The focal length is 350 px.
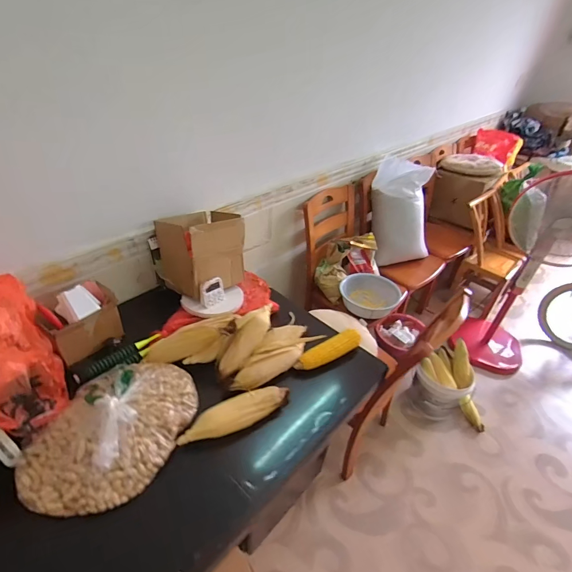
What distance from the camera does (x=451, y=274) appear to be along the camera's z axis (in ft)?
7.39

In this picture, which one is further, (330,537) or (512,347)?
(512,347)

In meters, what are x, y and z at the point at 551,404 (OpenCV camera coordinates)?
(1.334, 0.595, 1.777)

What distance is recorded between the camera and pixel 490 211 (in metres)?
2.21

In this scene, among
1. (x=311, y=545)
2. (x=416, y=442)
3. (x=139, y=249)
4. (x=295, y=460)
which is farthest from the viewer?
(x=416, y=442)

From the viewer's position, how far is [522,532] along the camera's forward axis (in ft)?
4.36

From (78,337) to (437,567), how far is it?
140.7 centimetres

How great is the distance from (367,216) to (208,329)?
125.4 centimetres

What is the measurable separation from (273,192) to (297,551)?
4.352 feet

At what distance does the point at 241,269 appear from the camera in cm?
115.4

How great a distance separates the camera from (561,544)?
50.87 inches

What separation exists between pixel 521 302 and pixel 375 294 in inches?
52.02

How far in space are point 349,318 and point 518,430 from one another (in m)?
0.97

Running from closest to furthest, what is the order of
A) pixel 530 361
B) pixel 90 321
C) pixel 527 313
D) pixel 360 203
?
pixel 90 321 → pixel 360 203 → pixel 530 361 → pixel 527 313

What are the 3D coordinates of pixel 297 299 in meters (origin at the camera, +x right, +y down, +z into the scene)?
(0.059, 0.067, 1.763)

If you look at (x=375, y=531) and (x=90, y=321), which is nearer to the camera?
(x=90, y=321)

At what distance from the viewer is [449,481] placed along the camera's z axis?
4.744 feet

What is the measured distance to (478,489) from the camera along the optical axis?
56.32 inches

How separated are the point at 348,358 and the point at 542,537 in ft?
3.48

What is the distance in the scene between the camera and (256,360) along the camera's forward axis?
3.035ft

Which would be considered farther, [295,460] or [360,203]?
[360,203]

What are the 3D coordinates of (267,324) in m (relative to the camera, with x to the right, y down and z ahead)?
(-0.052, 0.109, 1.010)

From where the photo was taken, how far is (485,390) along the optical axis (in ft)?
5.67
